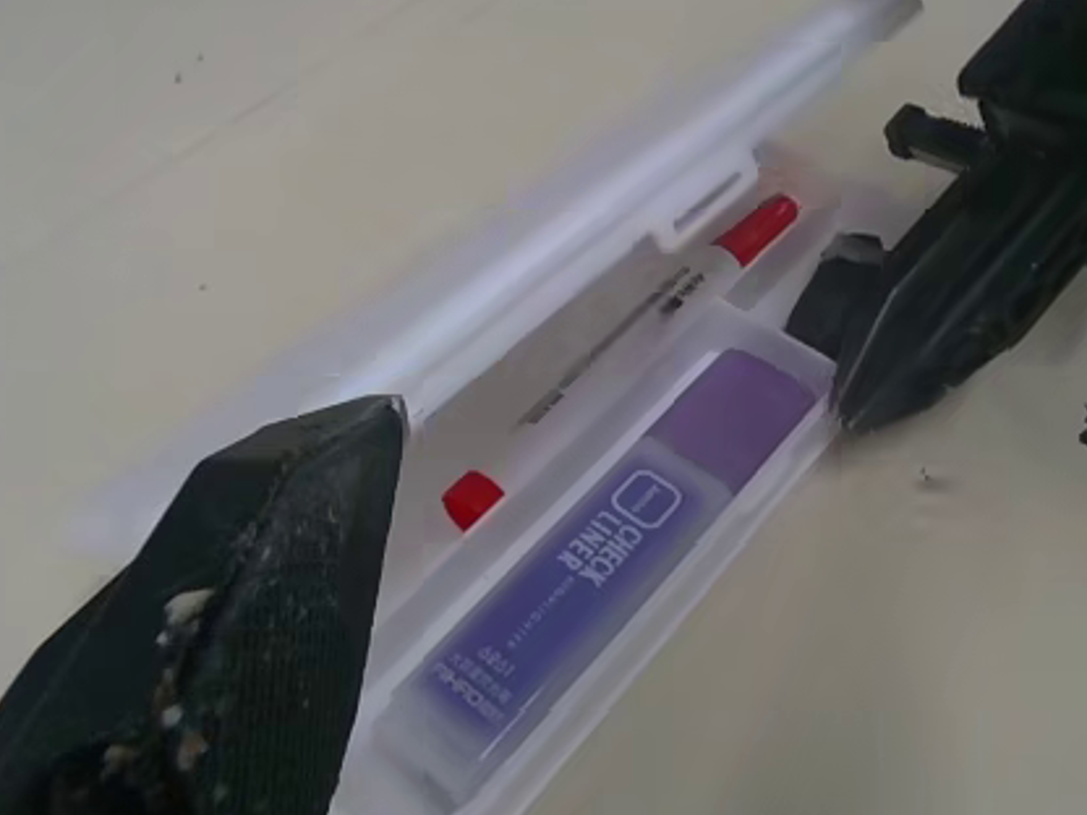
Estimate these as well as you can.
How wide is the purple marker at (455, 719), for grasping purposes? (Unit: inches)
Roughly 0.9 inches.
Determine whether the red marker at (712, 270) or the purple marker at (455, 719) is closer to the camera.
The purple marker is closer to the camera.
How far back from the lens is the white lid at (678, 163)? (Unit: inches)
Around 8.1 inches.
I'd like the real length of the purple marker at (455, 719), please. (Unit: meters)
My estimate is 0.117 meters.
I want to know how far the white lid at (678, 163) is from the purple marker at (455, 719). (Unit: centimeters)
~11.3 centimeters
